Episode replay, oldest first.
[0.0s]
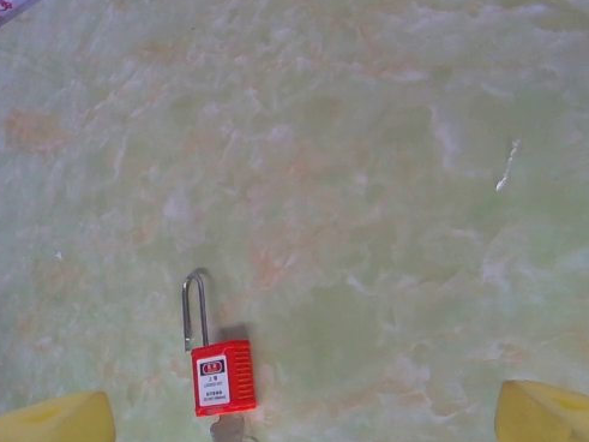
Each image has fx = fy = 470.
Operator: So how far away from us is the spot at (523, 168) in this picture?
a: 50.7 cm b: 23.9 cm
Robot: b
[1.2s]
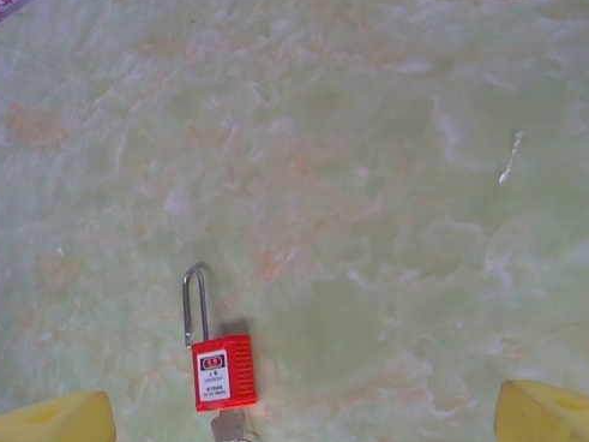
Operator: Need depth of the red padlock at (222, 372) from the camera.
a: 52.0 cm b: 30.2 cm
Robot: b
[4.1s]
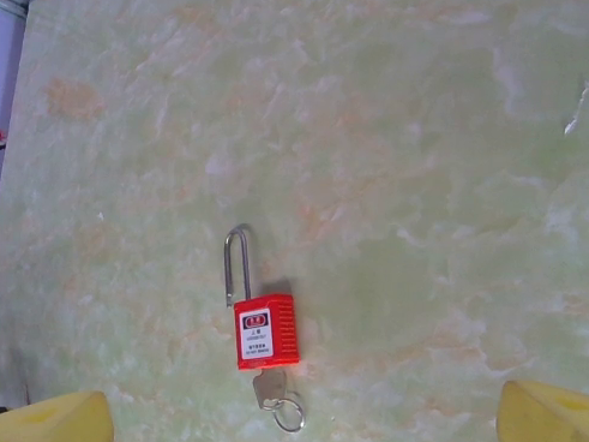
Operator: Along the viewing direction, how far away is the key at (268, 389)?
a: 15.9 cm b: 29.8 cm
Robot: b
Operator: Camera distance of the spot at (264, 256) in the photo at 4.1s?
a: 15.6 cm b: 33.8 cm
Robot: b
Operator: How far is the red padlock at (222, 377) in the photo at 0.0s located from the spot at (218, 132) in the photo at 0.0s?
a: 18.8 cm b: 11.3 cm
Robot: a
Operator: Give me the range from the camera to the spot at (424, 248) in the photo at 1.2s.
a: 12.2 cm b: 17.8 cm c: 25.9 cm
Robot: c
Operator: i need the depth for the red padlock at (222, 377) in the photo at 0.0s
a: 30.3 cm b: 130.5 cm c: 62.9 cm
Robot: a
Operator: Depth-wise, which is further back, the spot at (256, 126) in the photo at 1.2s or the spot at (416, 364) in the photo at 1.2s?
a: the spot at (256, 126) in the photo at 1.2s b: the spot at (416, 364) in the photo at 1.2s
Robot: a
